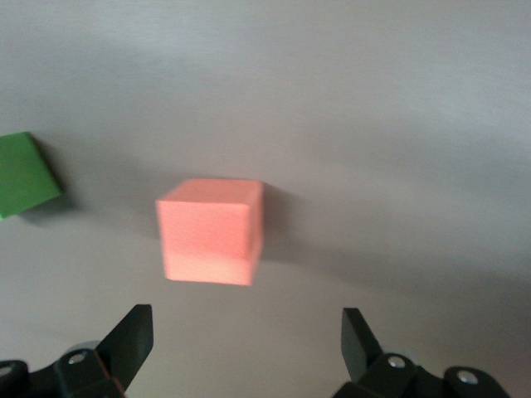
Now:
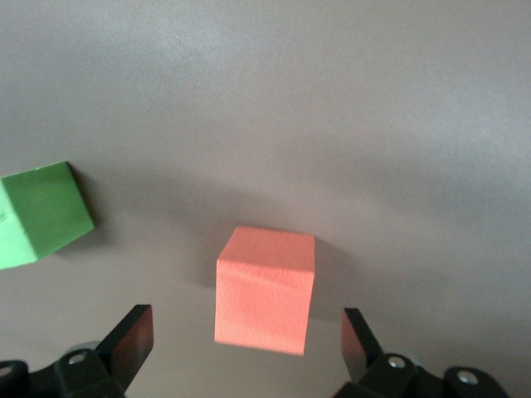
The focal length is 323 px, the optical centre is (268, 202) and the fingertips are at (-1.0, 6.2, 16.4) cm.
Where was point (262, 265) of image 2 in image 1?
[201, 203]
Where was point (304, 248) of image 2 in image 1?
[247, 189]
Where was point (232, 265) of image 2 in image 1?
[174, 205]
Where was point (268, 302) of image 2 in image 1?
[209, 234]
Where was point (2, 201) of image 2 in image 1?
out of view
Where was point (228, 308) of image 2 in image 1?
[174, 244]
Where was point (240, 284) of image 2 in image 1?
[182, 221]
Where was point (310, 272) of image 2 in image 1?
[246, 205]
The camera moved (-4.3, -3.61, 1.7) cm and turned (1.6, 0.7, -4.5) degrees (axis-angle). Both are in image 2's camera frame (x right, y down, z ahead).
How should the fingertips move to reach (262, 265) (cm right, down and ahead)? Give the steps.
In image 1: (201, 203)
Lens distortion: small
Without the rotation = (201, 203) rotated by (-1.6, -0.7, 4.5) degrees = (197, 207)
Shift in x = 197 - 262 = -65 px
Pixels from centre = 197 - 268 = -71 px
Depth = (focal length * move right - pixels from centre * move ahead) / shift = (323 * (-4.3) - (-71) * 1.7) / (-65) = (-1388.9 - (-120.7)) / (-65) = -1268.2 / (-65) = 19.5 cm
Right of the camera = (x - centre x) * depth / focal length = (262 - 268) * 19.5 / 323 = -0.4 cm
Down from the camera = (y - centre y) * depth / focal length = (265 - 202) * 19.5 / 323 = 3.8 cm
Offset = (right, down, depth) - fingertips = (-0.4, 3.8, 19.5) - (-1.0, 6.2, 16.4) = (0.6, -2.4, 3.1) cm
Is that point where the fingertips would close? no
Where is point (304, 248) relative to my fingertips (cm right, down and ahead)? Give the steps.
In image 1: (247, 189)
Lens distortion: small
Without the rotation = (247, 189) rotated by (-1.6, -0.7, 4.5) degrees = (244, 196)
Shift in x = 244 - 304 = -60 px
Pixels from centre = 244 - 268 = -24 px
Depth = (focal length * move right - pixels from centre * move ahead) / shift = (323 * (-4.3) - (-24) * 1.7) / (-60) = (-1388.9 - (-40.8)) / (-60) = -1348.1 / (-60) = 22.5 cm
Right of the camera = (x - centre x) * depth / focal length = (304 - 268) * 22.5 / 323 = 2.5 cm
Down from the camera = (y - centre y) * depth / focal length = (248 - 202) * 22.5 / 323 = 3.2 cm
Offset = (right, down, depth) - fingertips = (2.5, 3.2, 22.5) - (-1.0, 6.2, 16.4) = (3.5, -3.0, 6.1) cm
Is that point where the fingertips would close? no
